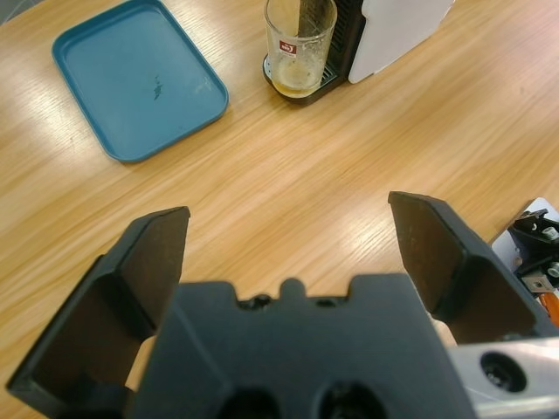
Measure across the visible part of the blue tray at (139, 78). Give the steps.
Actual size ≈ 17.3 cm
Opposite edges: (81, 108), (195, 46)
Apparent size = √((195 - 81)² + (108 - 46)²) = 130 px
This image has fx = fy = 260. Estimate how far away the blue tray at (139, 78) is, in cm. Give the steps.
Depth = focal length · actual size / apparent size = 260 · 17.3 / 130 = 34.6 cm
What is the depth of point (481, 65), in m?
0.385
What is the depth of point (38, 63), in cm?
35.1
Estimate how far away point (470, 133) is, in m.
0.357
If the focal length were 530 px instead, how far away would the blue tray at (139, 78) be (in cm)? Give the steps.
Depth = focal length · actual size / apparent size = 530 · 17.3 / 130 = 70.5 cm
